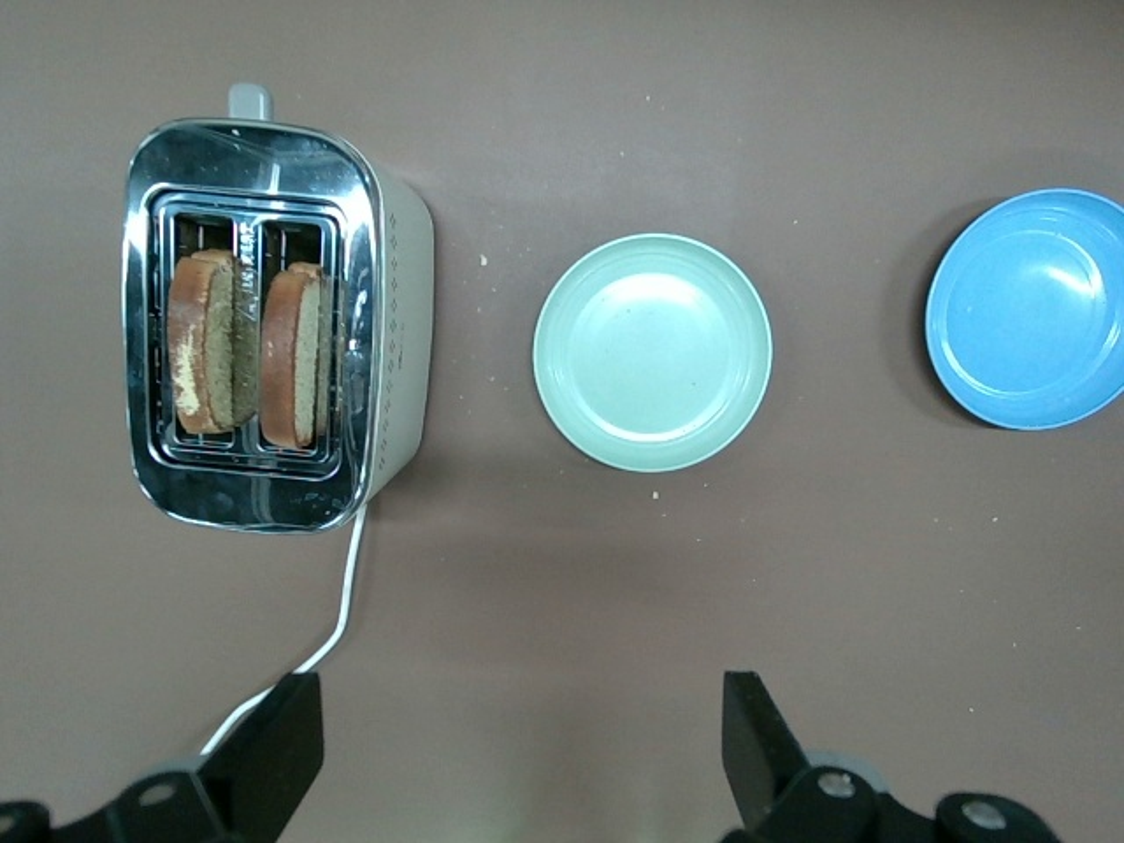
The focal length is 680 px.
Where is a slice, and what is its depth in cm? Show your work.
Position in the image: (290, 324)
Edge pixels: (285, 447), (293, 264)
Size in the image = √((293 − 285)² + (447 − 264)²) = 183 px
True size ≈ 10.4 cm
Distance = focal length × true size ÷ size in the image = 680 × 10.4 ÷ 183 = 38.6 cm
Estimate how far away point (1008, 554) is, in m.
0.622
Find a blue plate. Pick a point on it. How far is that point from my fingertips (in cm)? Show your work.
Where the fingertips would meet: at (525, 686), depth ≈ 16.4 cm
Blue plate: at (1024, 317), depth ≈ 57.4 cm
Forward = object depth − fingertip depth = 57.4 − 16.4 = 41.0 cm
Right of the fingertips ≈ 39.9 cm
Down from the fingertips ≈ -15.8 cm
Distance = √(forward² + right² + down²) = √(41.0² + 39.9² + (-15.8)²) = 59.4 cm
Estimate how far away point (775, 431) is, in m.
0.601
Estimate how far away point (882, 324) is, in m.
0.584
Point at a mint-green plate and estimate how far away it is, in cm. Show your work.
Position in the image: (654, 341)
Edge pixels: (534, 353), (771, 353)
Size in the image = 771 − 534 = 237 px
True size ≈ 19.8 cm
Distance = focal length × true size ÷ size in the image = 680 × 19.8 ÷ 237 = 56.8 cm
